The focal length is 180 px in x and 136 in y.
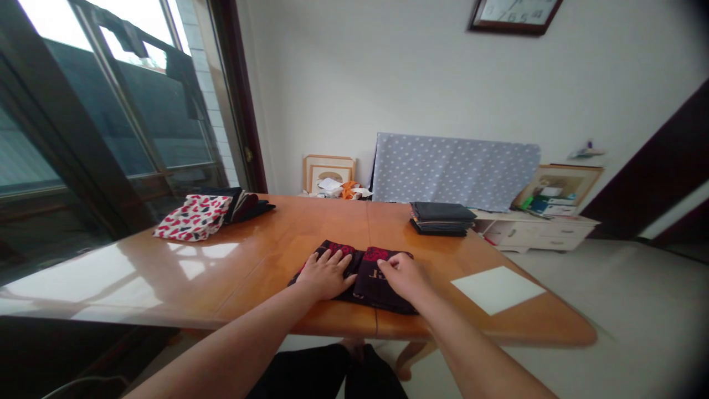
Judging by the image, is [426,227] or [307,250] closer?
[307,250]

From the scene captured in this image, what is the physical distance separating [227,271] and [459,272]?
23.67 inches

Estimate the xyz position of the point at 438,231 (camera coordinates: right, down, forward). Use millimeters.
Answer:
(313, 137, 669)

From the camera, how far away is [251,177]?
1.477 metres

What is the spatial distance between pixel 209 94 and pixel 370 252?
1670mm

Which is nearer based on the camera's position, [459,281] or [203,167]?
[459,281]

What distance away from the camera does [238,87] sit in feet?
3.653

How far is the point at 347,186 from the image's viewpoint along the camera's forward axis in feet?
5.047

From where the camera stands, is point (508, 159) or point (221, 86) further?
point (508, 159)

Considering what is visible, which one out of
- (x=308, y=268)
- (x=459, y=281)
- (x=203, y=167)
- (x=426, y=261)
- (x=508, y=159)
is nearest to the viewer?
(x=308, y=268)

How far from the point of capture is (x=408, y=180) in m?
1.510

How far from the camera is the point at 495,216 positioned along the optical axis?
1.546 metres

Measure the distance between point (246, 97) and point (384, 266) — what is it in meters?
1.583

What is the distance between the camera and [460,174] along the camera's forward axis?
59.00 inches

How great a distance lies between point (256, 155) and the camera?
1.406 m

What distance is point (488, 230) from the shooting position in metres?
1.738

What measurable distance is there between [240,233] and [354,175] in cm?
122.7

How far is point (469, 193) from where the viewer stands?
62.78 inches

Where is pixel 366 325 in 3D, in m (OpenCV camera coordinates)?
(0.019, 0.297, 0.327)

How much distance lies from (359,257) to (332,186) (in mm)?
1204

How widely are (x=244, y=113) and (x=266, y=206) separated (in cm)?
99.7

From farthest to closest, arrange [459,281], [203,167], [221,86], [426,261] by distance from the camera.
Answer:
1. [203,167]
2. [221,86]
3. [426,261]
4. [459,281]

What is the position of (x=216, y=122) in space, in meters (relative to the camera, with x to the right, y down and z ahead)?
(-1.005, -0.782, 1.273)
